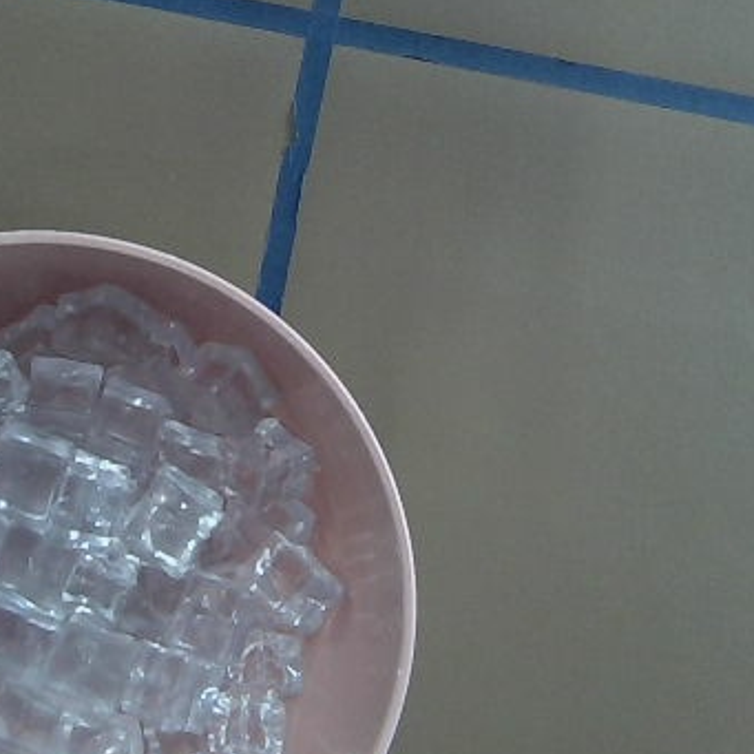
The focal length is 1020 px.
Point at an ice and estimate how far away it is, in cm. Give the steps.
Position in the image: (175, 516)
Opposite edges: (149, 560), (196, 480)
Span in pixels = √((196 − 149)² + (560 − 480)²) = 93 px
Physical span ≈ 2.8 cm
Depth = focal length × physical span ÷ span in pixels = 1020 × 2.8 ÷ 93 = 30.7 cm
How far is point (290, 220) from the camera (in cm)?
37.0
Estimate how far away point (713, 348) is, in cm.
37.2
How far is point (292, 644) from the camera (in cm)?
32.6
